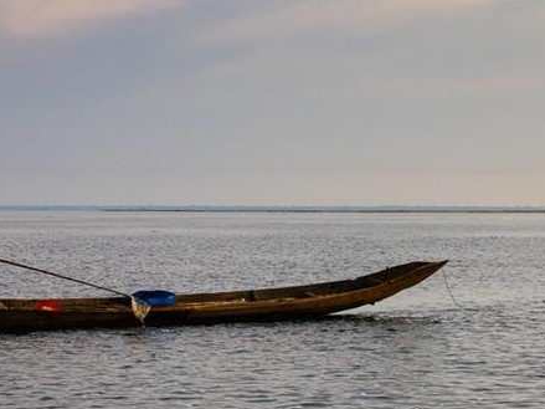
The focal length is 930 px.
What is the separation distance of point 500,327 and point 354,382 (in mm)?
9763

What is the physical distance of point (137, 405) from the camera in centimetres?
1555

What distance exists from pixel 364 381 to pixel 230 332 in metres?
7.69

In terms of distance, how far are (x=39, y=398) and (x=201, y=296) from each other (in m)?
11.5

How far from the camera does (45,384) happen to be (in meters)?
17.3

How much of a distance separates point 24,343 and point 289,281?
23.0m

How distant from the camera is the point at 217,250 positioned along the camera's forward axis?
75.7m

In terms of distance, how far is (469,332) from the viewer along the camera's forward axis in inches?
994

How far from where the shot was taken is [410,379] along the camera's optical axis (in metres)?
18.2

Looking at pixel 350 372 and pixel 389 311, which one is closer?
pixel 350 372

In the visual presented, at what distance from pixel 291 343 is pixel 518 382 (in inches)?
265

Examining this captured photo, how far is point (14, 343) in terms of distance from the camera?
22.7 metres

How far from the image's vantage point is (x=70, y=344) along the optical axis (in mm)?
22480

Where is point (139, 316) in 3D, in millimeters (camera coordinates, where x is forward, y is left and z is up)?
(25050, 3565, -2998)

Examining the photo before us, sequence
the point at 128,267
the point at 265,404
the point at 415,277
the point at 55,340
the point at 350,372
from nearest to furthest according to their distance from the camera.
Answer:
the point at 265,404 < the point at 350,372 < the point at 55,340 < the point at 415,277 < the point at 128,267

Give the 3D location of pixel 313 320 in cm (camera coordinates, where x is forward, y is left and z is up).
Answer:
(2823, -123, -348)

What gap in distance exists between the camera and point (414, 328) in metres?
26.3

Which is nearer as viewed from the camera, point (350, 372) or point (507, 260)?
point (350, 372)

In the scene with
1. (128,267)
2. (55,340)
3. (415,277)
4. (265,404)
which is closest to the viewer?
(265,404)

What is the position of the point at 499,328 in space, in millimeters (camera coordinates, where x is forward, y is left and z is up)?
(26041, -6274, -3431)

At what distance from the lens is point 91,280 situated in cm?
4599

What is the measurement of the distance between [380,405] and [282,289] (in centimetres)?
1314

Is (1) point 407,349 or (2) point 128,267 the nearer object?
(1) point 407,349
